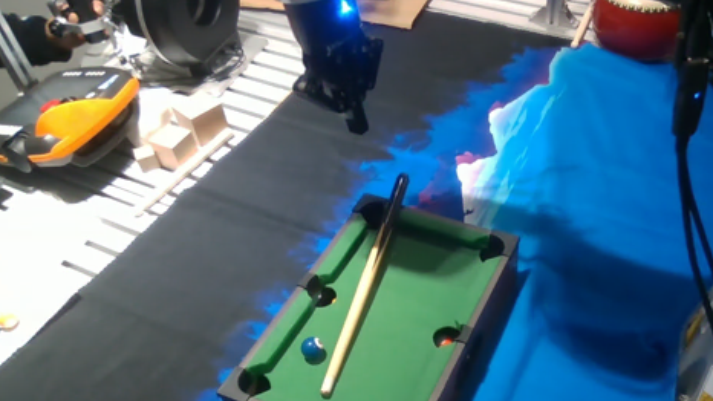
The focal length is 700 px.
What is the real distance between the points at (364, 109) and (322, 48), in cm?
9.8
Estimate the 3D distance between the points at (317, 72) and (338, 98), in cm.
5.1
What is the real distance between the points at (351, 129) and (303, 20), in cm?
14.5
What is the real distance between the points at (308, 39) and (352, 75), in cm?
8.0
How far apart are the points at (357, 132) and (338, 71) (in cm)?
8.9
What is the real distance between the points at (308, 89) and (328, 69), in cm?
3.3
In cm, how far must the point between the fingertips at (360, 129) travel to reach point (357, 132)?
1.1
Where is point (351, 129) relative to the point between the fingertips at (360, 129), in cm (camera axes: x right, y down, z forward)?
-0.8, 0.4, -1.9
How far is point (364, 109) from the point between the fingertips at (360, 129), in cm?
2.9
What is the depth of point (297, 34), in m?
0.73
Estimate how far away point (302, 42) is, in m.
0.73
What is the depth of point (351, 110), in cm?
80.8
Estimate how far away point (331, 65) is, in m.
0.76
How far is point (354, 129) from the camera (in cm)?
82.2
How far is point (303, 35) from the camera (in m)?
0.72
